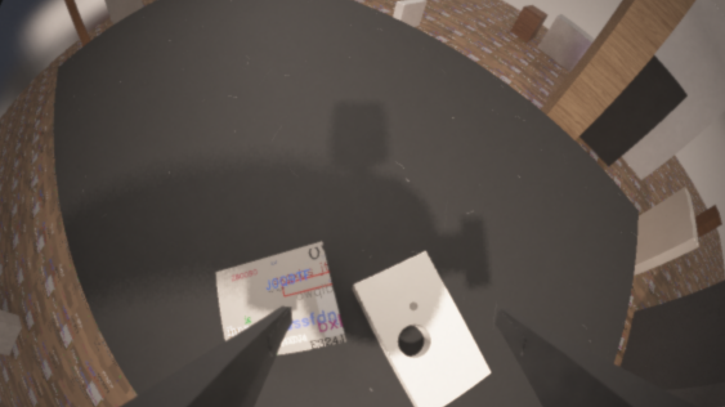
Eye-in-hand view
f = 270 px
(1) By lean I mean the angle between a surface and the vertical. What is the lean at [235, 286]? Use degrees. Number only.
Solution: 74
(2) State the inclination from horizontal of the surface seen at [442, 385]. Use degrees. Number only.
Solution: 0
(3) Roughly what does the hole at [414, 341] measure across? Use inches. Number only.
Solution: 0.8
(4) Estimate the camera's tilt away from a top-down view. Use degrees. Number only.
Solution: 29
